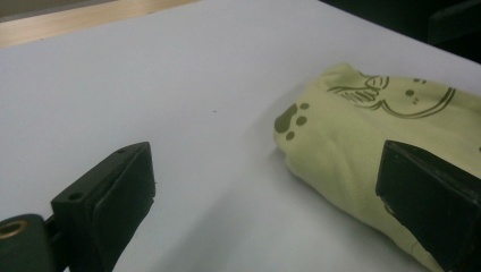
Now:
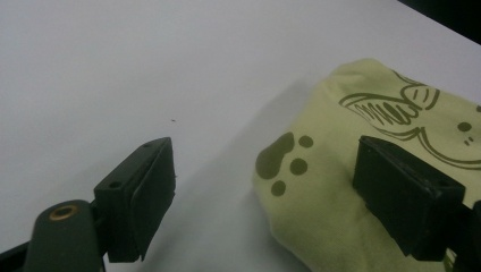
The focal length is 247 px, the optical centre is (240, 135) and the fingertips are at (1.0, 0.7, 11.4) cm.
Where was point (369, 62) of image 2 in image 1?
[343, 65]
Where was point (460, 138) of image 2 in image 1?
[409, 101]
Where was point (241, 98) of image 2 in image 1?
[258, 95]
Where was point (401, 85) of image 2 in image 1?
[364, 79]
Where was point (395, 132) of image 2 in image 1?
[366, 106]
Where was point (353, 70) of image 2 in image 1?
[333, 71]
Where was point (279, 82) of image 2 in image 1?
[284, 83]
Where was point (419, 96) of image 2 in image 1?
[376, 83]
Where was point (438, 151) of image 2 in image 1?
[396, 112]
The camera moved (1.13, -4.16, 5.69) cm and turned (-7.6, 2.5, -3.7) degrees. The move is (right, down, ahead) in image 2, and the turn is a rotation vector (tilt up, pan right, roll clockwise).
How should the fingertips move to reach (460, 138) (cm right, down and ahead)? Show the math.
Same point in image 1: (409, 101)
Lens distortion: small
Without the rotation = (409, 101) rotated by (7.6, -2.5, 3.7) degrees = (400, 79)
Disparity in x = 400 - 460 = -60 px
Pixels from centre = 400 - 240 = 160 px
Depth = (focal length * move right - pixels from centre * move ahead) / disparity = (247 * 1.13 - 160 * 5.69) / (-60) = (279.11 - 910.4) / (-60) = -631.29 / (-60) = 10.5 cm
Right of the camera = (x - centre x) * depth / focal length = (460 - 240) * 10.5 / 247 = 9.4 cm
Down from the camera = (y - centre y) * depth / focal length = (138 - 135) * 10.5 / 247 = 0.1 cm
From the fingertips = (right, down, depth) - fingertips = (9.4, 0.1, 10.5) - (1.0, 0.7, 11.4) = (8.4, -0.6, -0.9) cm
Between the fingers? no
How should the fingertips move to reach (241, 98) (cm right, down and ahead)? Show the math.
Same point in image 1: (258, 95)
Lens distortion: small
Without the rotation = (258, 95) rotated by (7.6, -2.5, 3.7) degrees = (251, 62)
Disparity in y = 62 - 98 = -36 px
Pixels from centre = 62 - 135 = -73 px
Depth = (focal length * move down - pixels from centre * move ahead) / disparity = (247 * (-4.16) - (-73) * 5.69) / (-36) = (-1027.52 - (-415.37)) / (-36) = -612.15 / (-36) = 17.0 cm
Right of the camera = (x - centre x) * depth / focal length = (241 - 240) * 17.0 / 247 = 0.1 cm
Down from the camera = (y - centre y) * depth / focal length = (98 - 135) * 17.0 / 247 = -2.5 cm
From the fingertips = (right, down, depth) - fingertips = (0.1, -2.5, 17.0) - (1.0, 0.7, 11.4) = (-0.9, -3.2, 5.6) cm
Between the fingers? no
